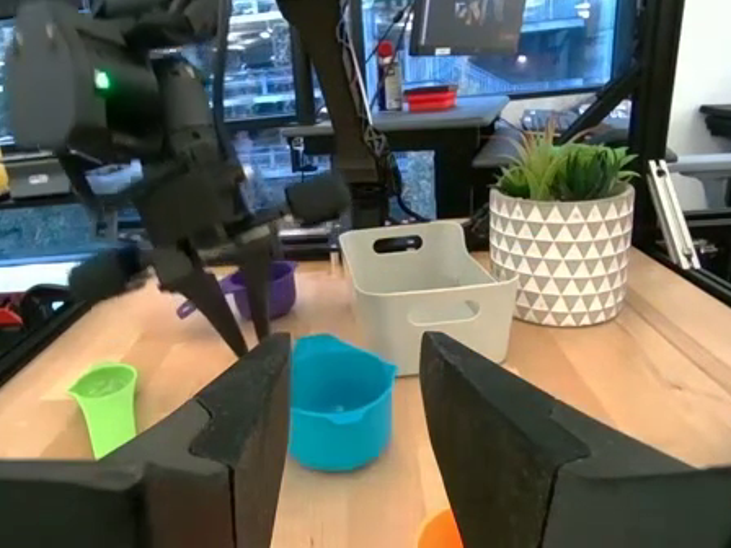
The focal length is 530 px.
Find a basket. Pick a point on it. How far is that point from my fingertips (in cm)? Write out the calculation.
Where the fingertips would meet: pixel (353, 352), depth ≈ 11.0 cm
Basket: pixel (421, 269), depth ≈ 62.0 cm
Ahead = object depth - fingertip depth = 62.0 - 11.0 = 51.0 cm
Right of the fingertips ≈ 12.7 cm
Down from the fingertips ≈ -0.7 cm
Straight-line distance = √(ahead² + right² + down²) = √(51.0² + 12.7² + (-0.7)²) = 52.6 cm
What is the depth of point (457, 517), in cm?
8.6
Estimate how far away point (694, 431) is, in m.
0.358
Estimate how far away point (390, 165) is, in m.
0.743
